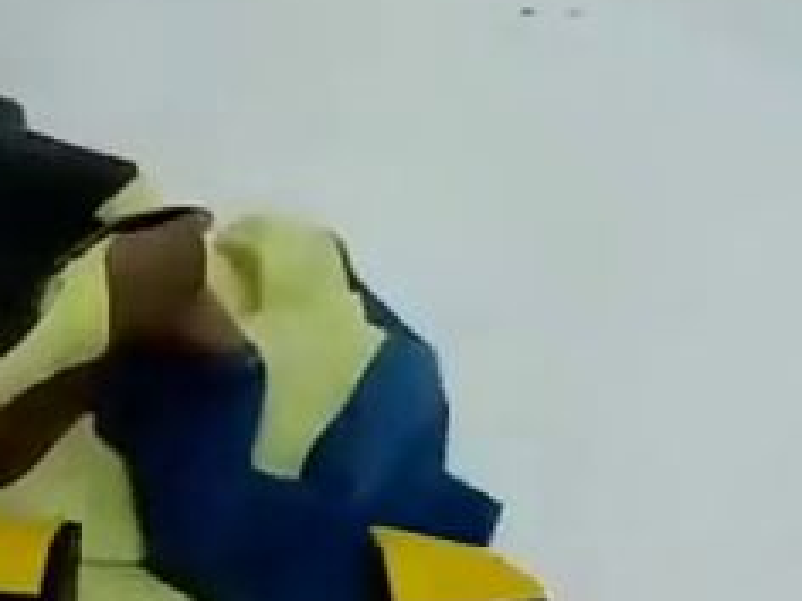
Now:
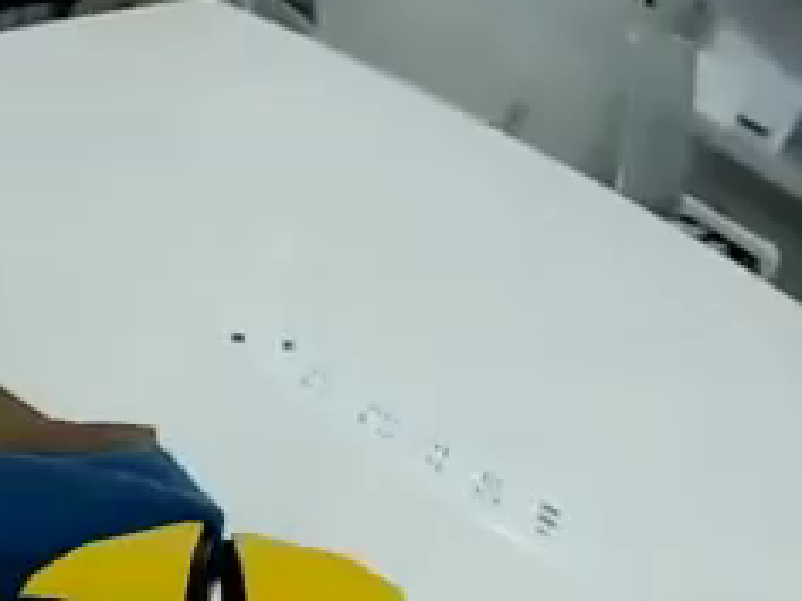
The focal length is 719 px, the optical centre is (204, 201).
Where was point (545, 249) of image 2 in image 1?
out of view
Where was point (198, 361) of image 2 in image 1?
[504, 32]
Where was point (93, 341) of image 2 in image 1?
[396, 29]
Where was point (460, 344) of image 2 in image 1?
[726, 16]
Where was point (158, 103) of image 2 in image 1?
out of view
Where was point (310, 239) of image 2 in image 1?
out of view
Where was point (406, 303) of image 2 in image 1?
out of view
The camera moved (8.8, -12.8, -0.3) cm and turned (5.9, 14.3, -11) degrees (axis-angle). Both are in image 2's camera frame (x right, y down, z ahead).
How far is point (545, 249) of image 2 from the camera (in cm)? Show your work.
Match in image 1: out of view, so can't triangulate
Depth by eye ≈ 64.4 cm
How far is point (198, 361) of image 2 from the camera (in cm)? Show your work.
Match in image 1: (504, 32)
Lens distortion: too large to triangulate
Depth by eye ≈ 42.7 cm
